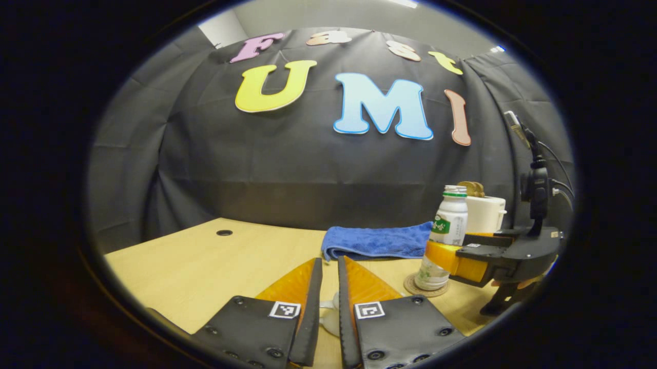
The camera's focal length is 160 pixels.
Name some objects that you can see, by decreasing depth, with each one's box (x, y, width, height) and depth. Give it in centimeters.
1. colorful letter cutout: [235, 60, 82, 53]; 53.1 cm
2. colorful letter cutout: [334, 73, 99, 67]; 51.2 cm
3. blue towel: [321, 221, 111, 40]; 36.9 cm
4. round cork coaster: [403, 273, 47, 25]; 22.2 cm

